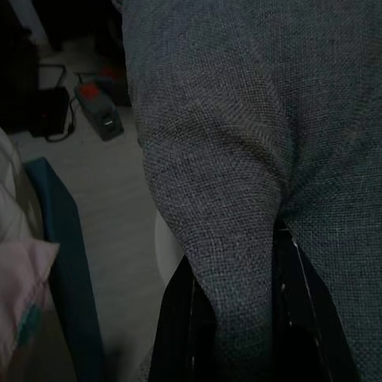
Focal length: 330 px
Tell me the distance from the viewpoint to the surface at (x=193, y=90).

9.3 cm.

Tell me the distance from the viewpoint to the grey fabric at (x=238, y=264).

7.0 cm.

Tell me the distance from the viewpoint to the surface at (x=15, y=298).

28.6 cm.

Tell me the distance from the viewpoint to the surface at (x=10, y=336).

26.6 cm.

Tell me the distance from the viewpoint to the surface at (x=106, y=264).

84.1 cm.

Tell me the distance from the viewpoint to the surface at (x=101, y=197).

94.6 cm.

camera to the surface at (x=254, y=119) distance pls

9.0 cm.

